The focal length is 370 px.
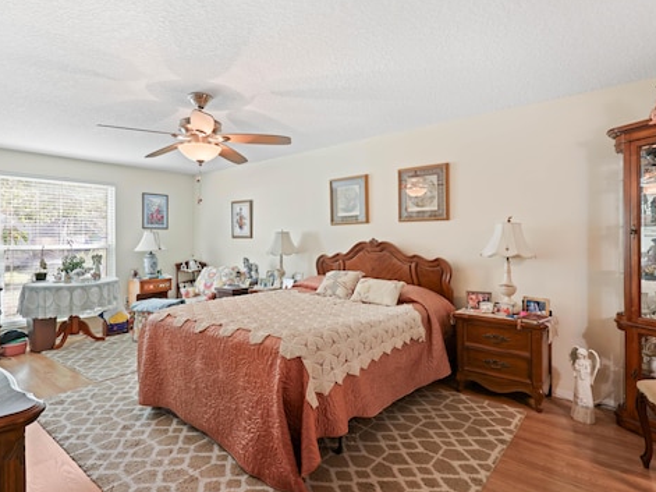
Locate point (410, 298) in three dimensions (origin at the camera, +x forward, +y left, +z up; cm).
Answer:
(347, -74, -48)

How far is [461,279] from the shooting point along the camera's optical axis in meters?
3.80

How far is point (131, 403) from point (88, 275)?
8.65 ft

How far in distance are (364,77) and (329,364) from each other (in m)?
2.02

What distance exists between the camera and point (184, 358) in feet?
8.59

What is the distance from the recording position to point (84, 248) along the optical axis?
5285 mm

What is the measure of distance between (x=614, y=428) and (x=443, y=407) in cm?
113

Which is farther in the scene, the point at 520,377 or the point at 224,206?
the point at 224,206

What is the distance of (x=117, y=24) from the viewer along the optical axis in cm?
190

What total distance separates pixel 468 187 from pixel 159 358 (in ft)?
10.4

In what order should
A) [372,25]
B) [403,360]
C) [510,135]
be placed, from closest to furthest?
[372,25]
[403,360]
[510,135]

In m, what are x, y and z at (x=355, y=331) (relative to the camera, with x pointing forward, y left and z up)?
(2.59, -0.18, -0.58)

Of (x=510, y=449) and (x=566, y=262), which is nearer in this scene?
(x=510, y=449)

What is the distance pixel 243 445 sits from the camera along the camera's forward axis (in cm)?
217

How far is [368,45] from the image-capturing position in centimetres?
226

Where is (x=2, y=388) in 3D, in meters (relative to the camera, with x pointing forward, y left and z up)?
(1.19, 1.09, -0.47)

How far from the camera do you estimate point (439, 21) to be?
2.04 meters

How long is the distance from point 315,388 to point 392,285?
5.37ft

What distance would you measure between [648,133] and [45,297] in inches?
231

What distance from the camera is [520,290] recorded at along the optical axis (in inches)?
138

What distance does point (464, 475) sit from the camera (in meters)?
2.21

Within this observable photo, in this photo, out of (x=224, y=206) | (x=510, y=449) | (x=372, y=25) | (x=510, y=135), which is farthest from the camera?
(x=224, y=206)

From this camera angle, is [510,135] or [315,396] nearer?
[315,396]
